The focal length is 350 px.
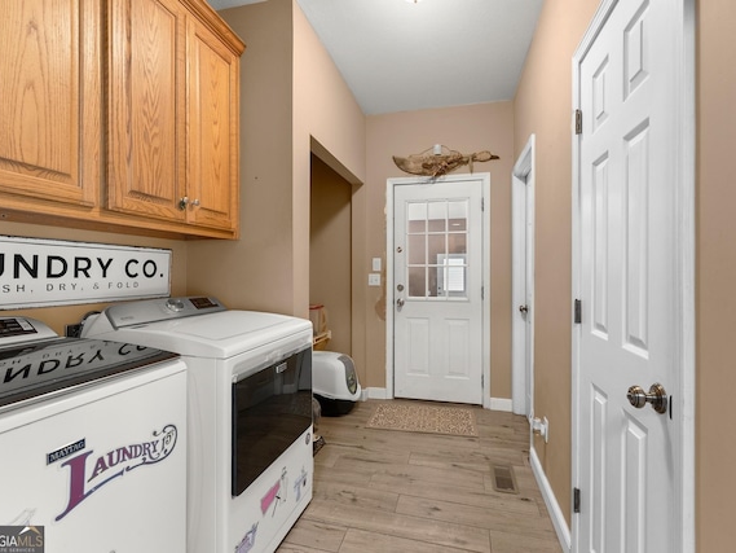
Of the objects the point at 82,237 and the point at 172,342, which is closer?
the point at 172,342

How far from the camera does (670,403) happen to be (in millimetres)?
797

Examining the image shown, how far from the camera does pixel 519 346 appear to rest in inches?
117

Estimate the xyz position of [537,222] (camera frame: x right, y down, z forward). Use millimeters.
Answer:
(1040, -331, 2097)

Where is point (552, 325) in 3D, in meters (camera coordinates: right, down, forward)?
(0.95, 0.25, 1.76)

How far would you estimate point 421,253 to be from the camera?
130 inches

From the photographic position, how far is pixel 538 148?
207cm

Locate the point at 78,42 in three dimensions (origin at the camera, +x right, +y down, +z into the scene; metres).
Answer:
(-0.94, -0.76, 1.16)

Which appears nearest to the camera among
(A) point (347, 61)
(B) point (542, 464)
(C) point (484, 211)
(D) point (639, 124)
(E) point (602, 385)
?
(D) point (639, 124)

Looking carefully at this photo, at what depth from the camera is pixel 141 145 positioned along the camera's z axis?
140 centimetres

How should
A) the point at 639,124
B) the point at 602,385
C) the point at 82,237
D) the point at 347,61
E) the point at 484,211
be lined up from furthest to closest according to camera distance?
the point at 484,211 → the point at 347,61 → the point at 82,237 → the point at 602,385 → the point at 639,124

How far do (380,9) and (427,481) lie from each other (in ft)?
9.04

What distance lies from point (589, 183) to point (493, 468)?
5.94 feet

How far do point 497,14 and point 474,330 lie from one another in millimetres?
2346

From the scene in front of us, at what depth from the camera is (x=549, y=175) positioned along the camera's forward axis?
184cm

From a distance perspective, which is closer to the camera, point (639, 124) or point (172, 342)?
point (639, 124)

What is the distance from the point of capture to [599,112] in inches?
48.1

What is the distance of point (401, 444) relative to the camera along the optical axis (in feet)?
8.18

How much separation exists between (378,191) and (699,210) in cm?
278

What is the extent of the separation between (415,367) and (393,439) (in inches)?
33.8

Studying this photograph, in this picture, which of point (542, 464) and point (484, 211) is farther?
point (484, 211)

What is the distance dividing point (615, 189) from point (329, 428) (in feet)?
8.14

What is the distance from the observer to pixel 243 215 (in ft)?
6.44
